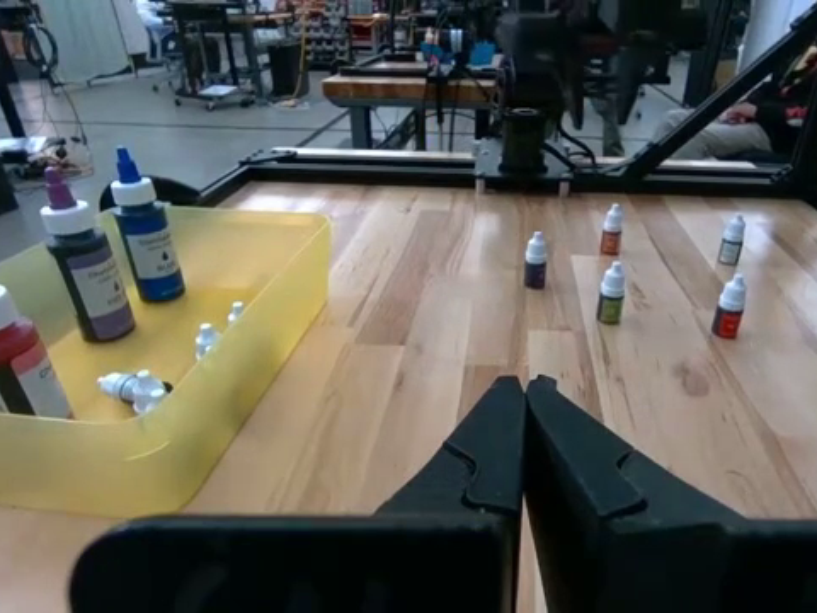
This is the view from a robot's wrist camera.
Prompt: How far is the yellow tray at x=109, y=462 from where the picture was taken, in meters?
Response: 0.244 m, roughly.

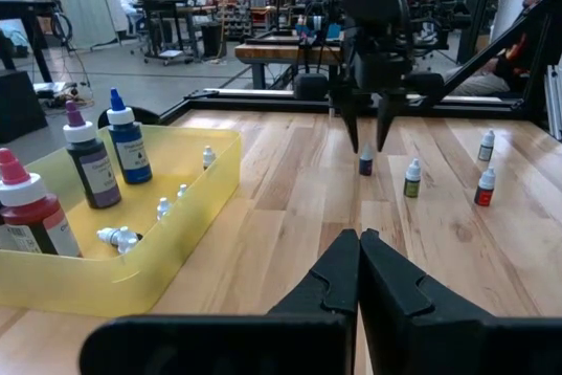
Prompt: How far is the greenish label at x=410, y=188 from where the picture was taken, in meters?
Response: 0.428 m, roughly.

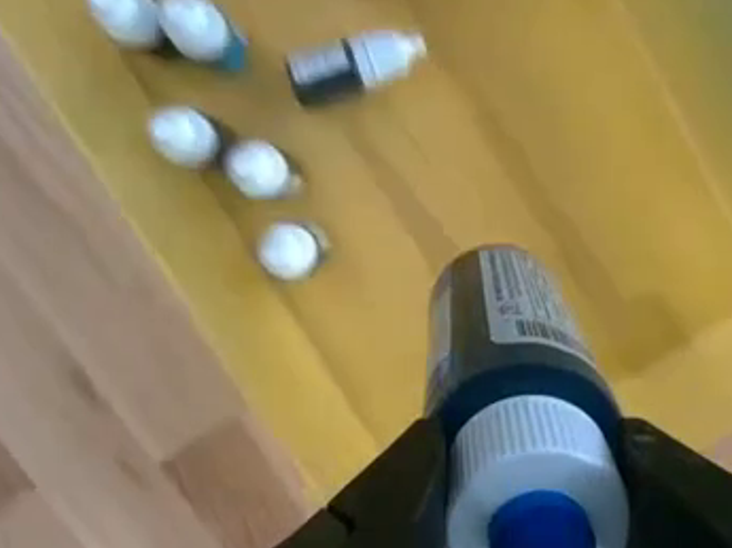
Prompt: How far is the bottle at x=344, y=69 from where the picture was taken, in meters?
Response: 0.239 m, roughly.

